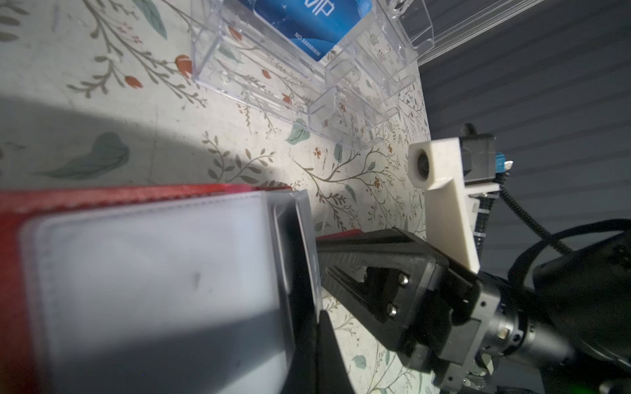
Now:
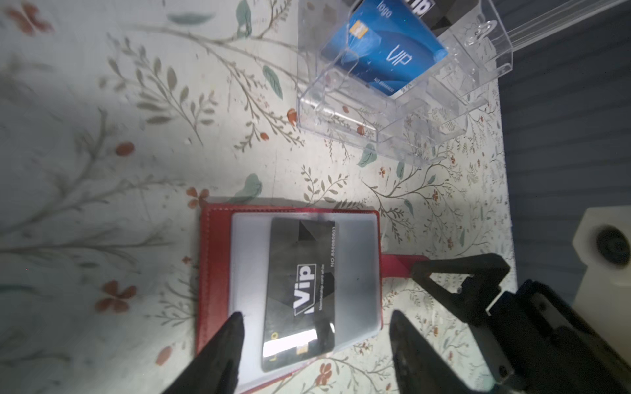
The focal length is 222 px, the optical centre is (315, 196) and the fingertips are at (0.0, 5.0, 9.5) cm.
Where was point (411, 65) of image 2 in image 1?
[334, 17]
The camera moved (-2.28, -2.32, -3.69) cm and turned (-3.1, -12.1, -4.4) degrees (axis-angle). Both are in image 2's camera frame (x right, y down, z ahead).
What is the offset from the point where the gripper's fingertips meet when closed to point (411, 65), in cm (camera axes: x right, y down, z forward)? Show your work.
Match in image 1: (334, 17)
Lens distortion: small
Corrected for the turn = (334, 17) rotated by (3.1, 12.1, 4.4) degrees = (401, -10)
Shift in y = -10 - 65 = -75 px
Pixels from centre = -10 - 196 = -206 px
Depth = (focal length * move down - pixels from centre * move ahead) / shift = (222 * (-2.32) - (-206) * (-3.69)) / (-75) = (-515.04 - 760.14) / (-75) = -1275.18 / (-75) = 17.0 cm
Right of the camera ≈ 7.4 cm
Down from the camera ≈ -9.4 cm
From the fingertips = (right, down, depth) - fingertips = (7.4, -9.4, 17.0) - (0.0, 5.0, 9.5) = (7.4, -14.4, 7.5) cm
If I closed now, would that point be between the fingertips? no
